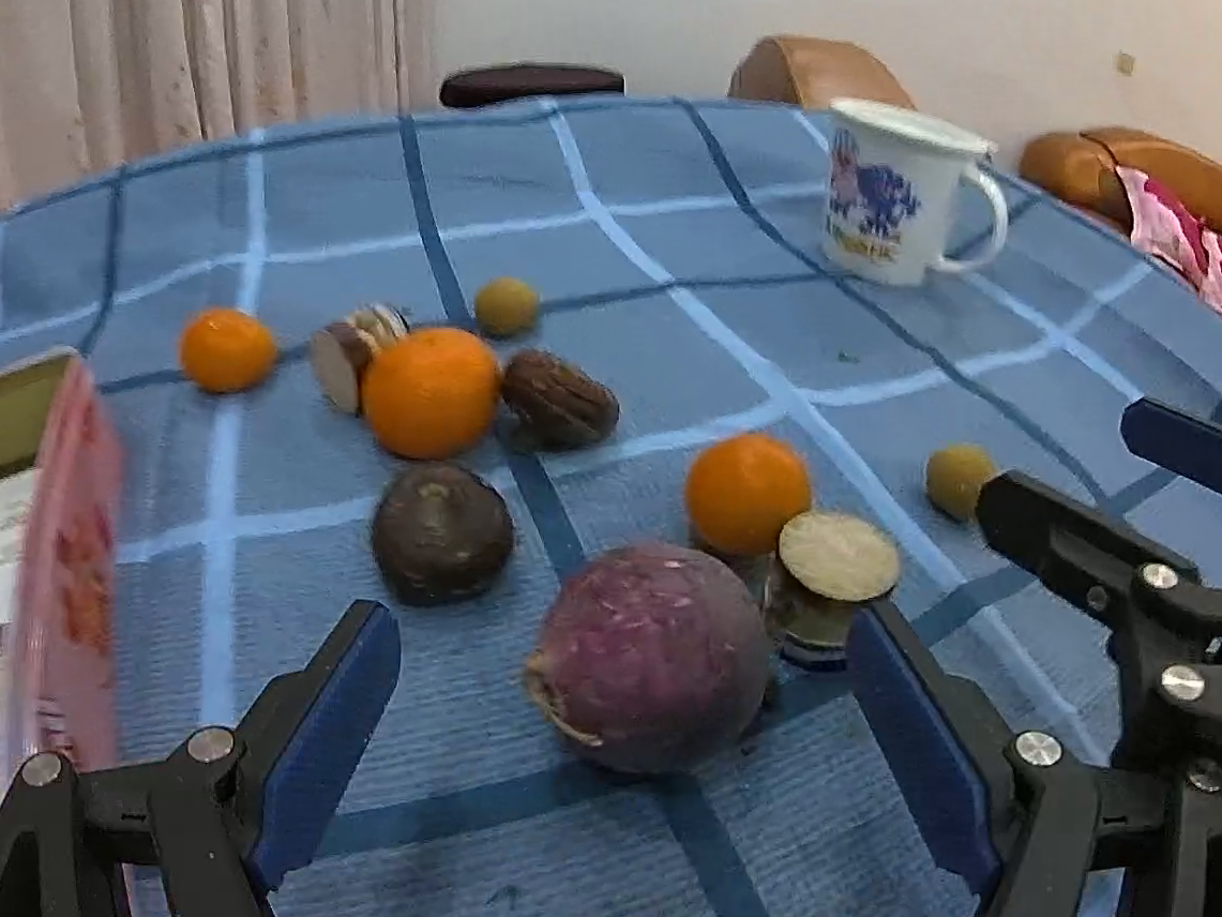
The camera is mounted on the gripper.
1. How far should the jaws open to grab the purple fruit?
1.9 inches
2. Tell me which of the purple fruit and the orange is more distant from the lens.
the orange
3. Let me know the depth of the pink tin.
5.2 inches
4. What is the direct line distance between the purple fruit at [651, 658] and the orange at [748, 492]?
2.8 inches
